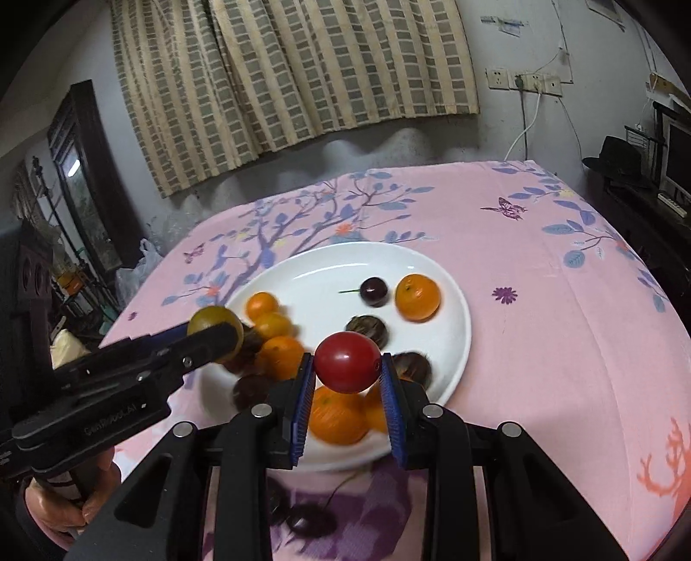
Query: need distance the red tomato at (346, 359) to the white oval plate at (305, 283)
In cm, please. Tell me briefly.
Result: Somewhere around 22.1 centimeters.
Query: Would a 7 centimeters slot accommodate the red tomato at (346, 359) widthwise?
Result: Yes.
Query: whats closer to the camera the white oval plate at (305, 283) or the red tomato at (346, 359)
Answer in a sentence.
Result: That would be the red tomato.
